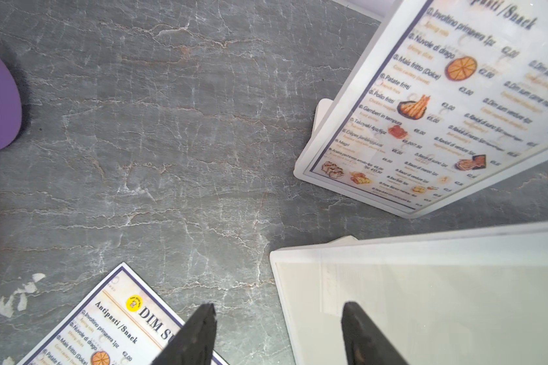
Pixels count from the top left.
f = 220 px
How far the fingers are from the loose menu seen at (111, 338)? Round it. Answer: About 19 cm.
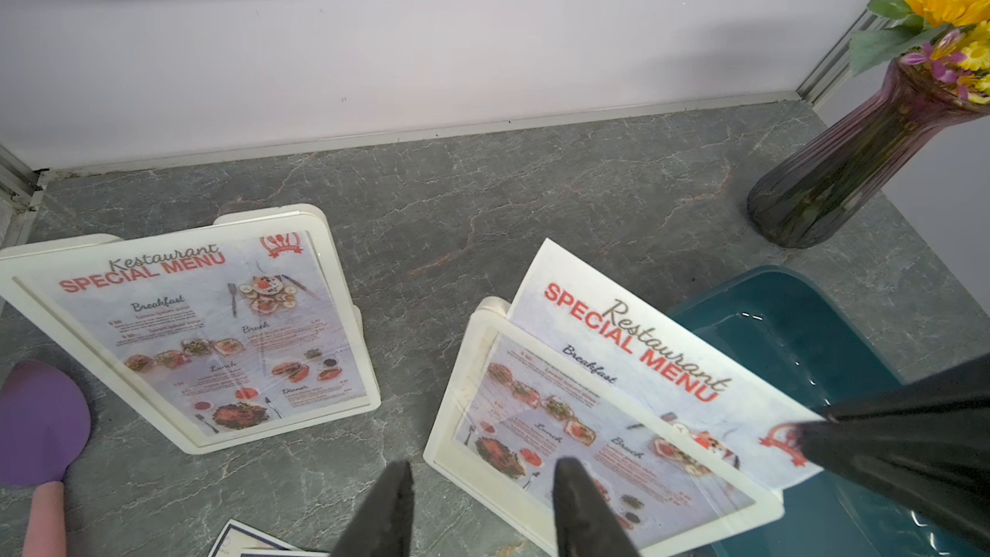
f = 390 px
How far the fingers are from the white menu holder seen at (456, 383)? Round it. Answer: About 16 cm.
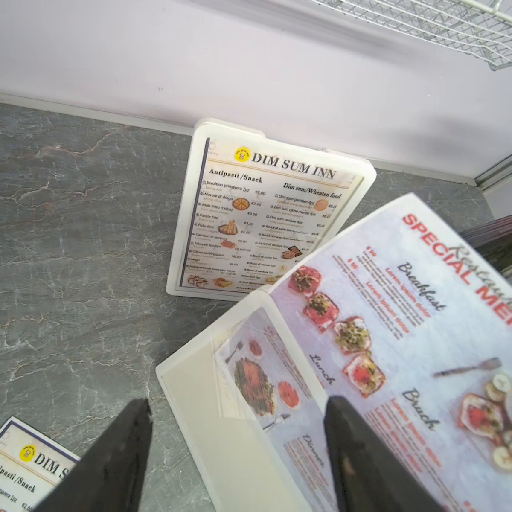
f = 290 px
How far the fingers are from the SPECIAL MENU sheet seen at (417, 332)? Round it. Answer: About 12 cm.
